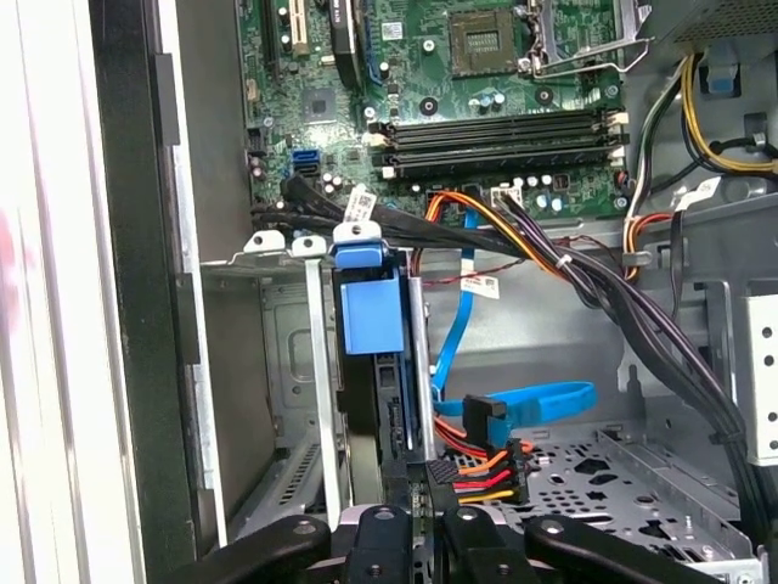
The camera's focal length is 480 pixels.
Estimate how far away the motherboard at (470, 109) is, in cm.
31.1
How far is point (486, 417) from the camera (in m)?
0.193
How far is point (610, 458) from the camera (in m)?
0.295
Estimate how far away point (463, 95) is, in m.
0.315
